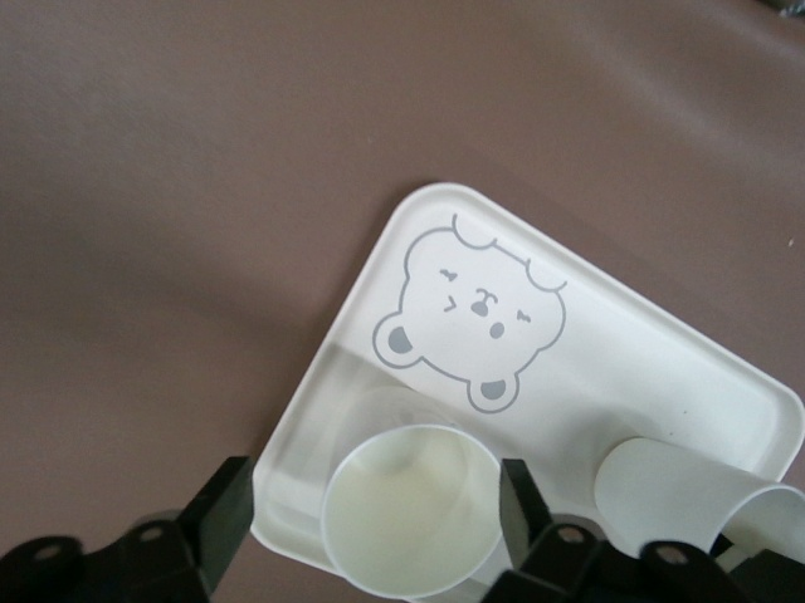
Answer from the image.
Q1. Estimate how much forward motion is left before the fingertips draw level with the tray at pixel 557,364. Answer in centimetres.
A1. about 12.4 centimetres

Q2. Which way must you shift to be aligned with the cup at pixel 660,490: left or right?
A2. right

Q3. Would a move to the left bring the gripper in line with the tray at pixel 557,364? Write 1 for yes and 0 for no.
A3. 0

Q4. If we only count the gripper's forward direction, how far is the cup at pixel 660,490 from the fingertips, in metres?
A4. about 0.083 metres

